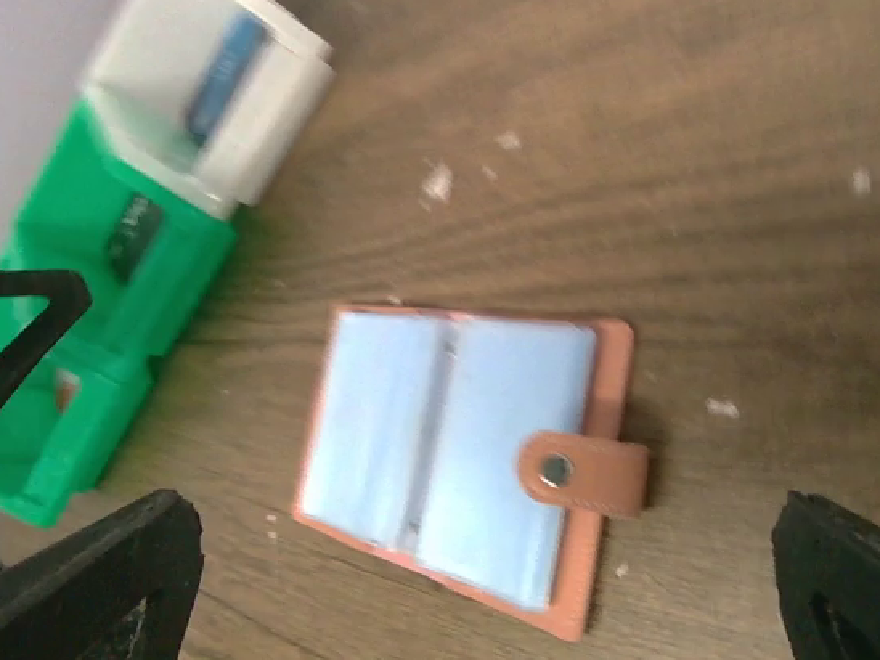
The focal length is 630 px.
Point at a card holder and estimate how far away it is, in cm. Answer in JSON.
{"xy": [445, 415], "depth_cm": 24.6}
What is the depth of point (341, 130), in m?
0.365
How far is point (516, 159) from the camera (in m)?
0.272
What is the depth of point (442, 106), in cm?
31.3
